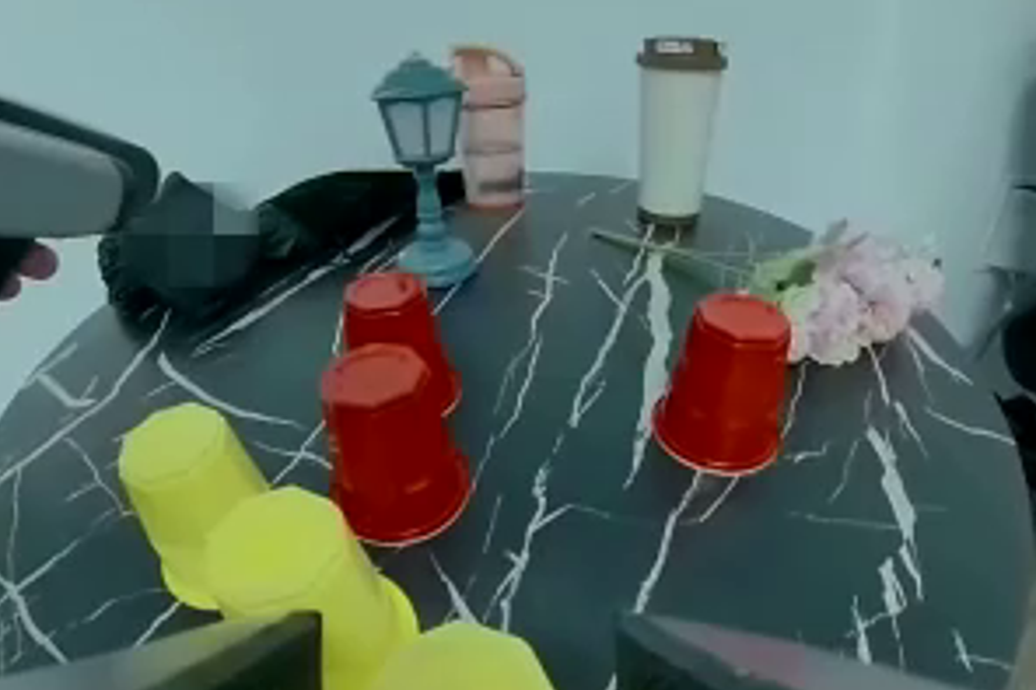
What would you say the width of the red cup at (x=404, y=481) is? Give it in centimeters. Tell me briefly.
My estimate is 5.4 cm.
Give an estimate of the overall length of the red cup at (x=404, y=481). Give it in centimeters. Tell me briefly.
I make the red cup at (x=404, y=481) about 9.5 cm.
The pink bottle or the red cup at (x=404, y=481), farther from camera? Tell me briefly.
The farther one is the pink bottle.
